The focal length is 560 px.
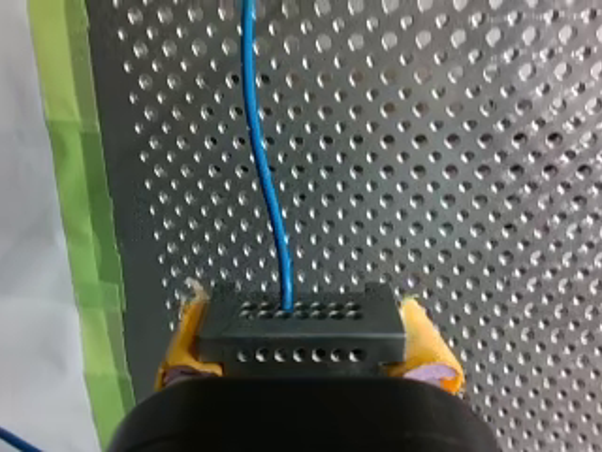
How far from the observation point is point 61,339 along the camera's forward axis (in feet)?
1.585

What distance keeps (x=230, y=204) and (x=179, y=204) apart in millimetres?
38

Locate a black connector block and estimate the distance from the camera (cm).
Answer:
(305, 336), 10.6 cm

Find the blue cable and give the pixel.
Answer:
[262, 161]

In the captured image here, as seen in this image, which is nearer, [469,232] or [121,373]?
[469,232]

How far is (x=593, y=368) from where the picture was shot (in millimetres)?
411

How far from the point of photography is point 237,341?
10.7 cm

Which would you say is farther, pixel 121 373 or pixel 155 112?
pixel 121 373

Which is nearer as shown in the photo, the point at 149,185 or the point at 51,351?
the point at 149,185

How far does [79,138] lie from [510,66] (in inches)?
11.42

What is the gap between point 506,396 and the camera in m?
0.433

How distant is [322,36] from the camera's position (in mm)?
351

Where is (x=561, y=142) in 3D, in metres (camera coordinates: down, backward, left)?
(-0.051, -0.355, -0.161)

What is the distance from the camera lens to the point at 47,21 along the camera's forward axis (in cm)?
37.4

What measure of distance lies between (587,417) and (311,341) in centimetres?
40.9

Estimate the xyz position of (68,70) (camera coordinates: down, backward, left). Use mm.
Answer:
(-105, -385, 157)

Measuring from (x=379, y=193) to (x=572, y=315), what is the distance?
0.161 m

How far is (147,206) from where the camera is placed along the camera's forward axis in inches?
16.41

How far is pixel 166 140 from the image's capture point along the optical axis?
15.50 inches
